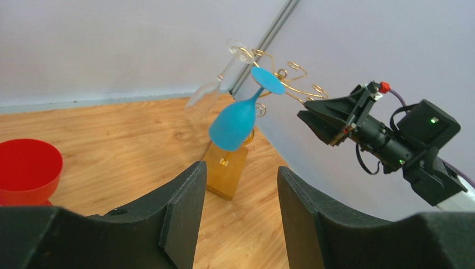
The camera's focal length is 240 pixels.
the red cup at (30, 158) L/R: left
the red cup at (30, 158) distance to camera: 35 centimeters
